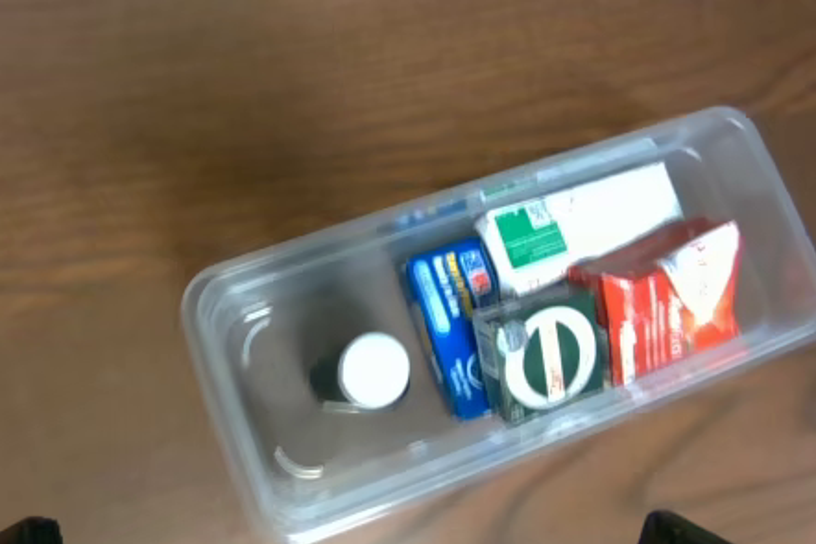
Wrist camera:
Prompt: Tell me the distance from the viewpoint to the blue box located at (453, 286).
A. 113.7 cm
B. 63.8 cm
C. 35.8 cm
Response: C. 35.8 cm

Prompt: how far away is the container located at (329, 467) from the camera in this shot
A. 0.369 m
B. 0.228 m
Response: A. 0.369 m

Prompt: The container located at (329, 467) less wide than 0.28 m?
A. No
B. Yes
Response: B. Yes

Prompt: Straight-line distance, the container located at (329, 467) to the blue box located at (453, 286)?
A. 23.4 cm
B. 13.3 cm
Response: B. 13.3 cm

